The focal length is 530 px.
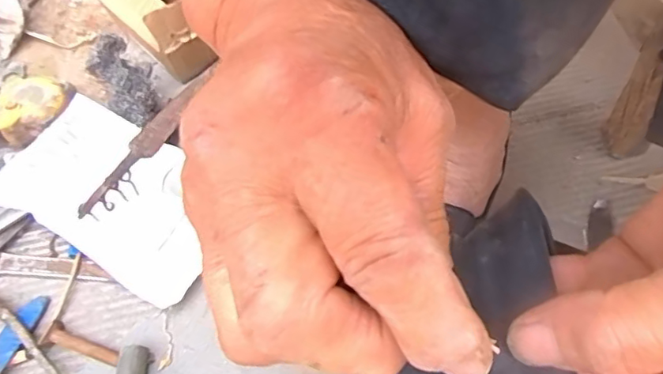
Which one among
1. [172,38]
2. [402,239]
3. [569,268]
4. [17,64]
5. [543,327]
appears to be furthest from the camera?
[17,64]

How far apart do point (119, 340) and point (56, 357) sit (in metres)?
0.04

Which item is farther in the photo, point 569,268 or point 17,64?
point 17,64

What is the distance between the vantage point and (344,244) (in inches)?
4.49

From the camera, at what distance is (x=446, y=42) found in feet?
0.47

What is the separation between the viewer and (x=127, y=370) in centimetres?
38.4

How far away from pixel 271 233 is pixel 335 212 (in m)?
0.01

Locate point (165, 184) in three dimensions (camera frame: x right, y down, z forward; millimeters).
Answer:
(-143, -2, 470)

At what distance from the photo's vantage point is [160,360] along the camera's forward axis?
0.40 m

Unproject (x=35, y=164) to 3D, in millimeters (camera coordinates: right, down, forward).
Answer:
(-244, -18, 459)

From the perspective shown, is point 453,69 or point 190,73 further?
point 190,73

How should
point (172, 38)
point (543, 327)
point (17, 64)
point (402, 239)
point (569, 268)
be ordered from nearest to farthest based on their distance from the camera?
point (402, 239) → point (543, 327) → point (569, 268) → point (172, 38) → point (17, 64)

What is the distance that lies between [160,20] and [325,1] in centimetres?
41.0

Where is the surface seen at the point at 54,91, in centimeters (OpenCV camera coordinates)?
(-25.8, -8.9, 52.0)

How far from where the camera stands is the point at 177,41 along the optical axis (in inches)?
20.65

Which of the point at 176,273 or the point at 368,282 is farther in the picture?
the point at 176,273

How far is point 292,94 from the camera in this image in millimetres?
112

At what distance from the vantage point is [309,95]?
0.367 feet

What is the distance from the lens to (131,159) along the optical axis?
1.552 ft

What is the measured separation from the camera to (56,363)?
1.335 feet

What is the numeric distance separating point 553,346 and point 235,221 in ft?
0.29

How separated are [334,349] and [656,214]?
116 mm

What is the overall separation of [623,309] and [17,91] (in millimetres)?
546
